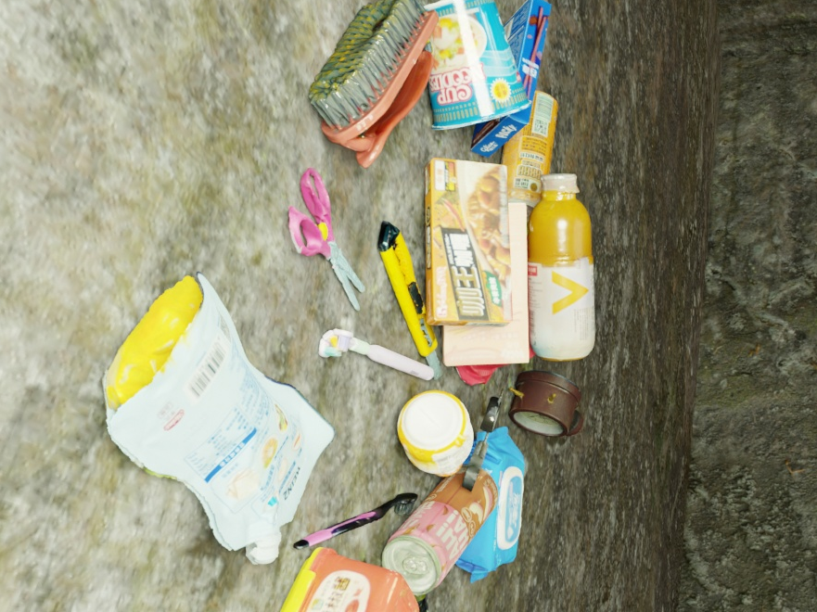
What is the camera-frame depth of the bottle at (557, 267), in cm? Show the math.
Edges: (558, 174), (563, 361)
Actual size parallel to the image plane ≈ 19.2 cm
Apparent size = √((563 − 558)² + (361 − 174)²) = 187 px
Focal length ≈ 850 px
Depth = focal length × actual size ÷ apparent size = 850 × 19.2 ÷ 187 = 87.3 cm
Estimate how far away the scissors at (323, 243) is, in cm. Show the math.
Edges: (302, 173), (356, 311)
Actual size parallel to the image plane ≈ 11.1 cm
Apparent size = √((356 − 302)² + (311 − 173)²) = 148 px
Depth = focal length × actual size ÷ apparent size = 850 × 11.1 ÷ 148 = 63.8 cm
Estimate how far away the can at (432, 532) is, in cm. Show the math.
Edges: (487, 470), (395, 572)
Actual size parallel to the image plane ≈ 12.5 cm
Apparent size = √((487 − 395)² + (572 − 470)²) = 137 px
Depth = focal length × actual size ÷ apparent size = 850 × 12.5 ÷ 137 = 77.6 cm
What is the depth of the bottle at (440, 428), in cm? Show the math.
Edges: (436, 389), (436, 475)
Actual size parallel to the image plane ≈ 7.8 cm
Apparent size = 475 − 389 = 86 px
Depth = focal length × actual size ÷ apparent size = 850 × 7.8 ÷ 86 = 77.1 cm
